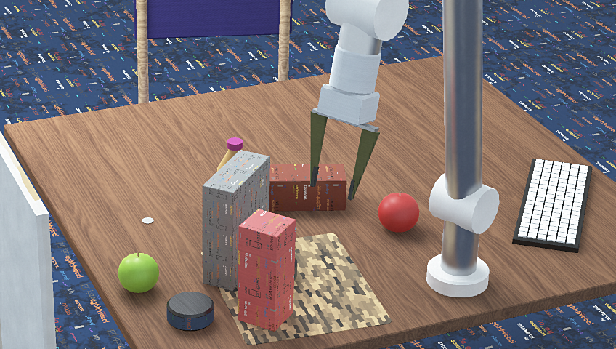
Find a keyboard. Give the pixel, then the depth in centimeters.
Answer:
(553, 206), 319.9 centimeters

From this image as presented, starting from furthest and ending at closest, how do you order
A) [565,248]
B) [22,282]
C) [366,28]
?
[565,248] → [22,282] → [366,28]

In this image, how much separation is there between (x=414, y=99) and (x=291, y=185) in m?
0.618

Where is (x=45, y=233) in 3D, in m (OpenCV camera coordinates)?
(-0.403, 0.091, 2.394)

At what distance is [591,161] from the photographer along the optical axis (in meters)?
5.028

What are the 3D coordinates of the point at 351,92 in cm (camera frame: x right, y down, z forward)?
(6.7, -12.7, 243.3)

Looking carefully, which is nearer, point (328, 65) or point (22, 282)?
point (22, 282)

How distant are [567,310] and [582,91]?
144.2 cm

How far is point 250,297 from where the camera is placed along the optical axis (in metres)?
2.779

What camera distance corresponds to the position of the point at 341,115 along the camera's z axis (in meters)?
2.451

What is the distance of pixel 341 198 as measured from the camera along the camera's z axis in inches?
124.82

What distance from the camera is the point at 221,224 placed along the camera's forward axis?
284.3 centimetres

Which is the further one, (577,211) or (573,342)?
(573,342)

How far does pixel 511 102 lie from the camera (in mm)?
3663

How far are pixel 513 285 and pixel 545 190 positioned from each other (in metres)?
0.363

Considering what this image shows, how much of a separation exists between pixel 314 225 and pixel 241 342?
440 millimetres

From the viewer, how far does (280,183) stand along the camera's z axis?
10.313 feet

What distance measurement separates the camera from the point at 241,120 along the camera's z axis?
3.538 metres
